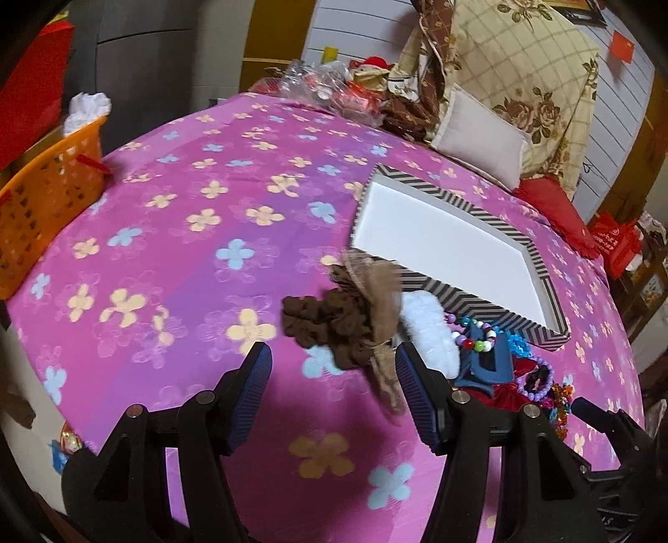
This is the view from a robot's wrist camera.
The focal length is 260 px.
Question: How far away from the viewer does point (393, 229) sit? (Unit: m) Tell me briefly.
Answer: From the viewpoint of this photo, point (393, 229) is 0.326 m away.

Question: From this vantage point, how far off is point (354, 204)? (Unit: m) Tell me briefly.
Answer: The depth of point (354, 204) is 0.347 m.

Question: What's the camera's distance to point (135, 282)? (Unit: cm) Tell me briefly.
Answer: Seen from the camera, point (135, 282) lies at a depth of 19.2 cm.

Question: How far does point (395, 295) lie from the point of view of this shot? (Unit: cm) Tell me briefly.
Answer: Measured from the camera, point (395, 295) is 16.2 cm away.

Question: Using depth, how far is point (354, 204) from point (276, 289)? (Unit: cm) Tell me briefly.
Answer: Point (354, 204) and point (276, 289) sit about 18.3 cm from each other.

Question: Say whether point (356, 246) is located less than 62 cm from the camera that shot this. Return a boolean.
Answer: true

